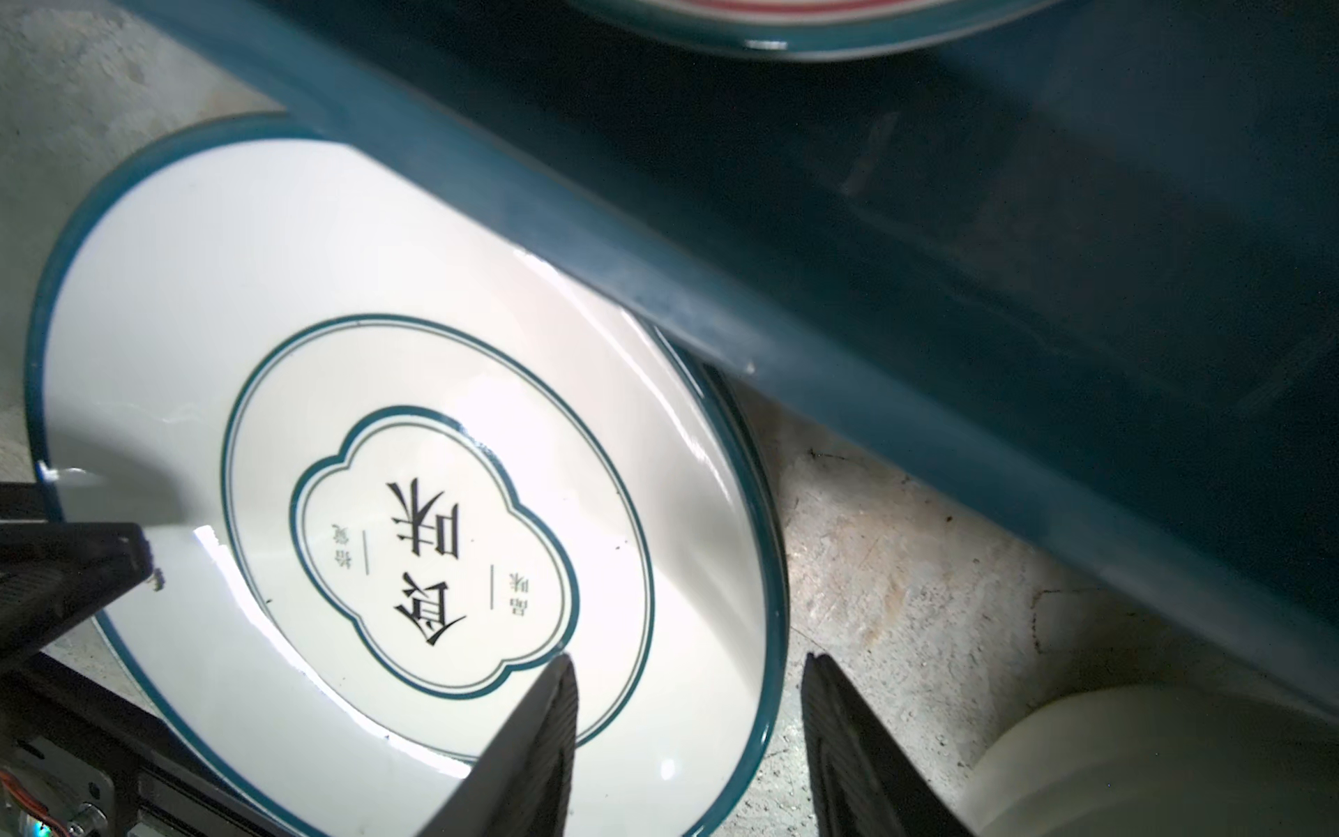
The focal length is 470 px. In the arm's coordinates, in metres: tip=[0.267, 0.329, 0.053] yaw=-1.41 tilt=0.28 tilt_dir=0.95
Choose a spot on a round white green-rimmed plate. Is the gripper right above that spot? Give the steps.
Round white green-rimmed plate: at (182, 290)
Going straight down, the gripper lands at: (699, 609)
Offset right in the picture ~ -0.126 m
Offset up in the picture ~ 0.070 m
Picture right, in the arm's axes = (cos(yaw), sin(yaw)) = (cos(-1.41), sin(-1.41)) = (0.160, -0.987)
Picture up, in the arm's axes = (-sin(yaw), cos(yaw)) = (0.987, 0.160)
Move = offset right * picture right + offset up * picture up = -0.126 * (0.160, -0.987) + 0.070 * (0.987, 0.160) = (0.049, 0.136) m
New position = tip + move = (0.267, 0.329) + (0.049, 0.136) = (0.316, 0.465) m
Length of the move = sqrt(0.049**2 + 0.136**2) = 0.145 m
Lined up (within 0.02 m)? 0.145 >= 0.02, so no
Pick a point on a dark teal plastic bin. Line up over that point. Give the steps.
Dark teal plastic bin: at (1015, 253)
Going straight down, the gripper lands at: (699, 609)
Offset right in the picture ~ 0.064 m
Offset up in the picture ~ 0.078 m
Picture right, in the arm's axes = (cos(yaw), sin(yaw)) = (cos(-1.41), sin(-1.41)) = (0.160, -0.987)
Picture up, in the arm's axes = (-sin(yaw), cos(yaw)) = (0.987, 0.160)
Move = offset right * picture right + offset up * picture up = 0.064 * (0.160, -0.987) + 0.078 * (0.987, 0.160) = (0.087, -0.051) m
New position = tip + move = (0.267, 0.329) + (0.087, -0.051) = (0.354, 0.278) m
Length of the move = sqrt(0.087**2 + (-0.051)**2) = 0.101 m
Lined up before moving (within 0.02 m)? 0.101 >= 0.02, so no
